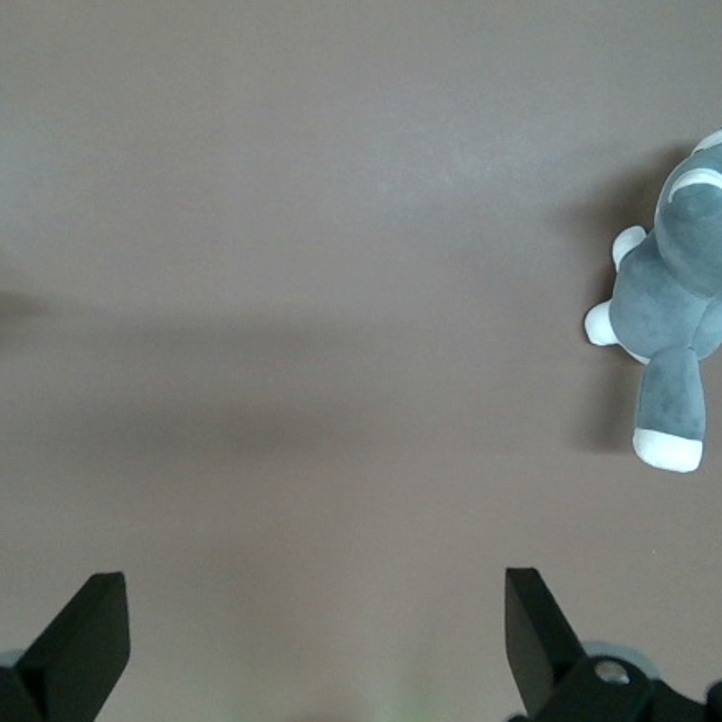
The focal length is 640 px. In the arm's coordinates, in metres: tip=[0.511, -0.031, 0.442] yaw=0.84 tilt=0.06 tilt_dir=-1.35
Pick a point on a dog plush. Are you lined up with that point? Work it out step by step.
Dog plush: at (701, 296)
Spot straight below the gripper: (358, 332)
Offset right in the image ≈ 0.267 m
Offset up in the image ≈ 0.041 m
Image right, in the arm's axes = (cos(yaw), sin(yaw)) = (cos(0.84), sin(0.84)) = (0.667, 0.745)
Image up, in the arm's axes = (-sin(yaw), cos(yaw)) = (-0.745, 0.667)
Move = offset right × image right + offset up × image up = 0.267 × (0.667, 0.745) + 0.041 × (-0.745, 0.667) = (0.148, 0.226) m
New position = tip + move = (0.511, -0.031) + (0.148, 0.226) = (0.659, 0.195) m
Distance to move = √(0.148² + 0.226²) = 0.270 m
Lined up (within 0.02 m)? 0.270 ≥ 0.02, so no
